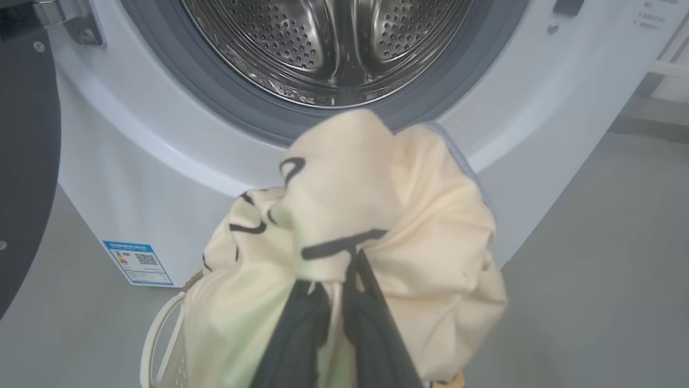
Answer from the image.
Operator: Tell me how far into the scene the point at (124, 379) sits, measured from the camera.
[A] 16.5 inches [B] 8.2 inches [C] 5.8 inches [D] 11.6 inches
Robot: A
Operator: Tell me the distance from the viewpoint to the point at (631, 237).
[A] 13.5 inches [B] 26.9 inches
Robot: B
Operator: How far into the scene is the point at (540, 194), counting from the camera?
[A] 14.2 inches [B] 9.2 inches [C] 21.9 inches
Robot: A
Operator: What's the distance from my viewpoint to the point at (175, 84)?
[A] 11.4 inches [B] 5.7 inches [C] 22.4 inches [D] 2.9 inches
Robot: A
